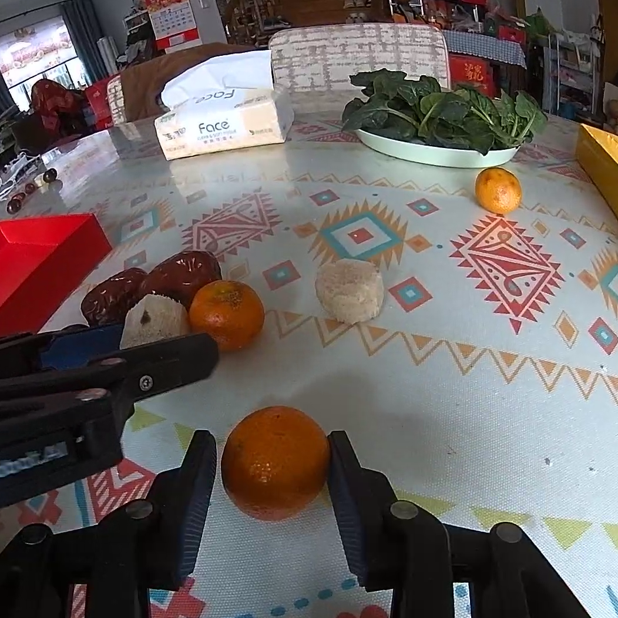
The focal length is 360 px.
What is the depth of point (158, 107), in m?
0.778
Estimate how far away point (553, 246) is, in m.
0.172
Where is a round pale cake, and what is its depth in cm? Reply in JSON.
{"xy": [349, 292], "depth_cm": 15.4}
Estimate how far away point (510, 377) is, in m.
0.130
